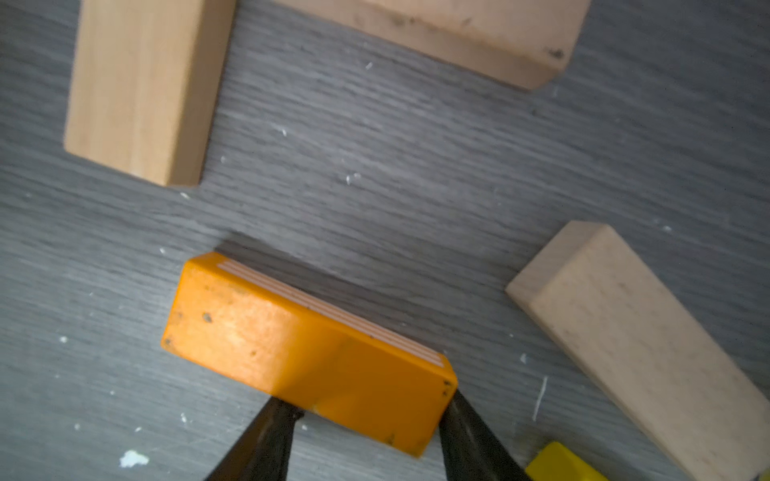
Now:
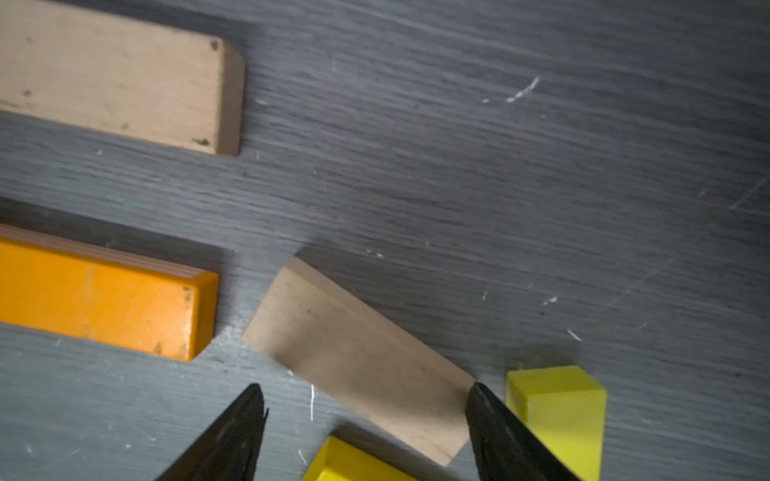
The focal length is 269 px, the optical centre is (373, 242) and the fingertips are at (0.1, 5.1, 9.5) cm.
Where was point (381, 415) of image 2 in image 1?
[667, 426]
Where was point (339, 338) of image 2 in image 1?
[648, 324]
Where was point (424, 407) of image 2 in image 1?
[723, 425]
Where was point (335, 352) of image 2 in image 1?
[638, 338]
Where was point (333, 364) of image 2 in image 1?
[629, 354]
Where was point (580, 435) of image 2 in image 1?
out of view
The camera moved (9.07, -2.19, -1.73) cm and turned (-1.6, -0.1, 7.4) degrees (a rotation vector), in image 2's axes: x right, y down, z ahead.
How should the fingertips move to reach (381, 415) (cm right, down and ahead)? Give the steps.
Match in image 1: (667, 426)
Lens distortion: small
With the camera's turn undone = (667, 426) rotated by (1.6, 0.1, -7.4) degrees = (684, 377)
Shift in x = 684 − 381 = 303 px
Pixels from centre = 684 − 373 = 311 px
Depth = (focal length × move right − pixels from centre × move ahead) ÷ shift = (269 × 9.07 − 311 × (-1.73)) ÷ 303 = (2439.83 − (-538.03)) ÷ 303 = 2977.86 ÷ 303 = 9.8 cm
Right of the camera ≈ 0.3 cm
Down from the camera ≈ 5.9 cm
From the fingertips = (right, down, depth) − fingertips = (0.3, 5.9, 9.8) − (0.1, 5.1, 9.5) = (0.2, 0.8, 0.3) cm
Between the fingers? yes
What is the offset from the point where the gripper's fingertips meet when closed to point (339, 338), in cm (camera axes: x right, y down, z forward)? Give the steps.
Match in image 1: (648, 324)
Lens distortion: small
With the camera's turn undone = (648, 324) rotated by (1.6, 0.1, -7.4) degrees = (655, 280)
Shift in x = 655 − 339 = 316 px
Pixels from centre = 655 − 373 = 282 px
Depth = (focal length × move right − pixels from centre × move ahead) ÷ shift = (269 × 9.07 − 282 × (-1.73)) ÷ 316 = (2439.83 − (-487.86)) ÷ 316 = 2927.69 ÷ 316 = 9.3 cm
Right of the camera ≈ -1.2 cm
Down from the camera ≈ 3.1 cm
From the fingertips = (right, down, depth) − fingertips = (-1.2, 3.1, 9.3) − (0.1, 5.1, 9.5) = (-1.3, -2.0, -0.2) cm
Between the fingers? no
